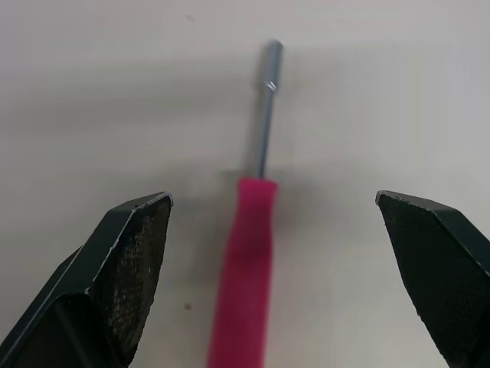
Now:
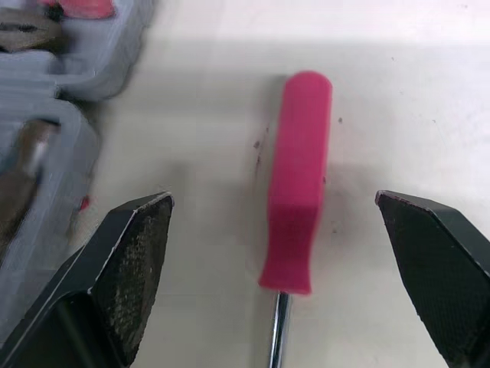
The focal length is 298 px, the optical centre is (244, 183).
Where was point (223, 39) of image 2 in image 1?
out of view
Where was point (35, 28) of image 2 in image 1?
out of view
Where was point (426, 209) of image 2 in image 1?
on the gripper
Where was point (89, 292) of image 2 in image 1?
on the gripper
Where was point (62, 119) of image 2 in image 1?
out of view
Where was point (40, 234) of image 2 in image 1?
out of view
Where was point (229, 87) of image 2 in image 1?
out of view
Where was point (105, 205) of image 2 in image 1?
out of view
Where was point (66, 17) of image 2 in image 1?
out of view
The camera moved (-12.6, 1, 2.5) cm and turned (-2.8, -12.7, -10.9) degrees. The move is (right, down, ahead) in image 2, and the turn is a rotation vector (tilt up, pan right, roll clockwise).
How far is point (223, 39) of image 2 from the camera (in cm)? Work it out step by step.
In image 1: out of view, so can't triangulate
Estimated depth ≈ 14.8 cm
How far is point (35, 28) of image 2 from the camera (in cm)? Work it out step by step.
In image 1: out of view, so can't triangulate
Estimated depth ≈ 14.4 cm
